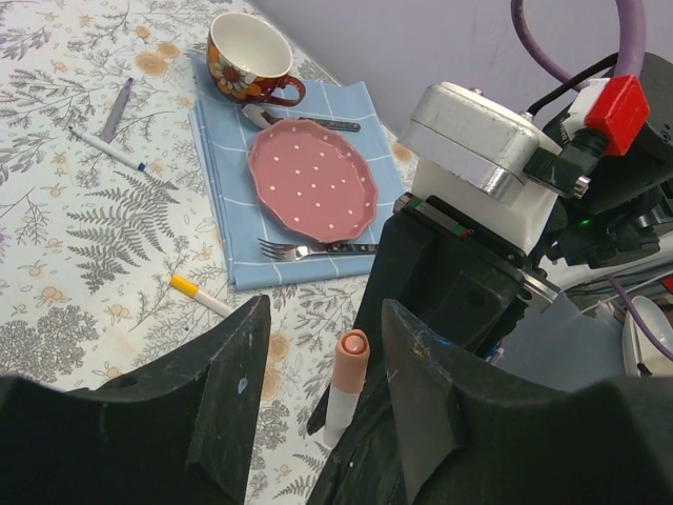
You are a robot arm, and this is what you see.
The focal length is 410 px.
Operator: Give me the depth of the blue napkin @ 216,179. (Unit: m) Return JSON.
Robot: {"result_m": 0.507}
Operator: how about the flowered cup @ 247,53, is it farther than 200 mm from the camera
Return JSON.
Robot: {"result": true}
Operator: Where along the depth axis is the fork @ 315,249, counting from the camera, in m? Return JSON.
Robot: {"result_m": 0.539}
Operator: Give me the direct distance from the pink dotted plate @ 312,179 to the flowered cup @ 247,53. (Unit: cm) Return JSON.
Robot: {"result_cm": 19.7}
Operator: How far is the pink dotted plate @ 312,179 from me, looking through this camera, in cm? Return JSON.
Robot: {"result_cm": 58.2}
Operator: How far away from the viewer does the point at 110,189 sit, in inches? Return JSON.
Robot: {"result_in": 17.7}
